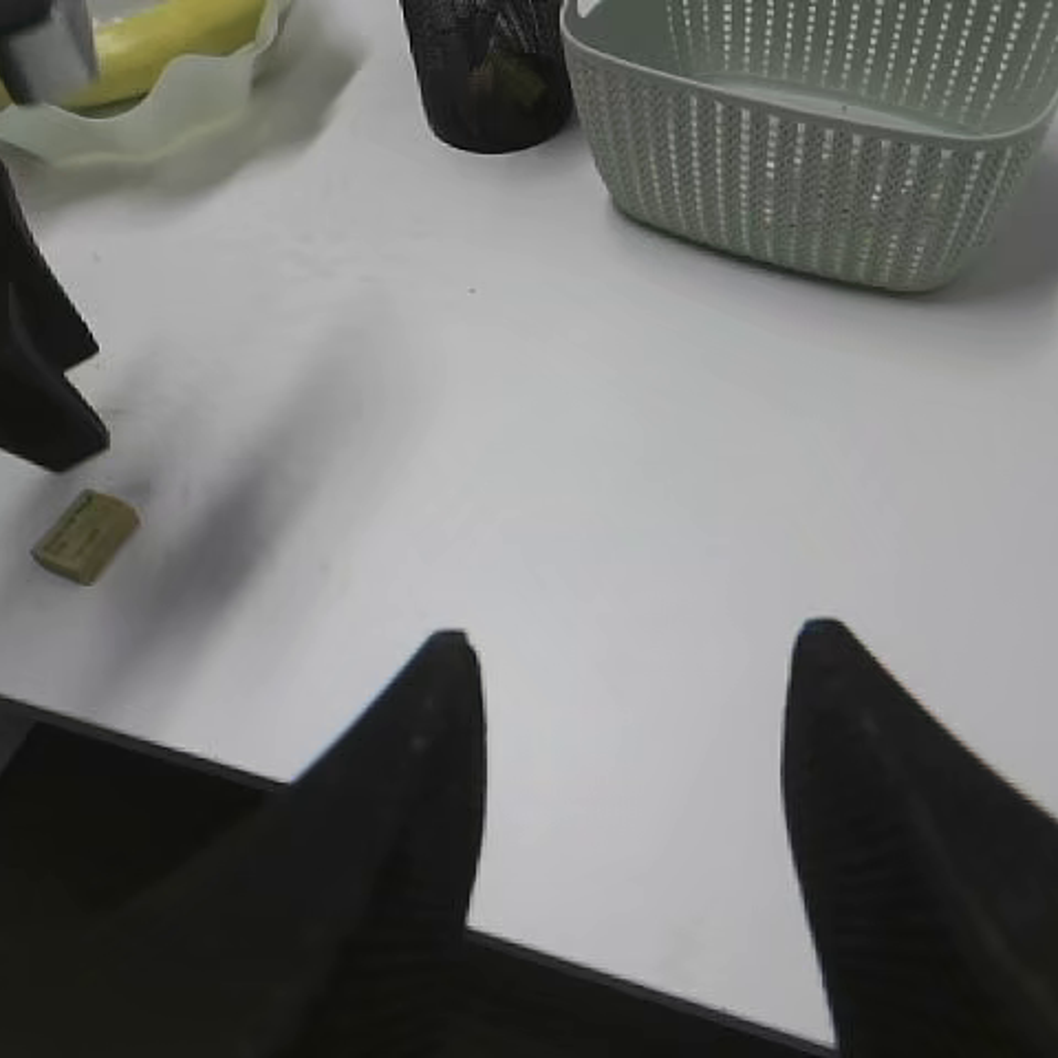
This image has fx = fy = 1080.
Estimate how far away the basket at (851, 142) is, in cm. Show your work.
Real span ≈ 17.9 cm
Edges: (591, 145), (1039, 145)
Span in the image = 1039 - 591 = 448 px
Depth = focal length · real span / span in the image = 1080 · 17.9 / 448 = 43.2 cm
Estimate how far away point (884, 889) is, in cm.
8.5
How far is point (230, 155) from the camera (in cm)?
53.1
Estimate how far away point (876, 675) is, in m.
0.10
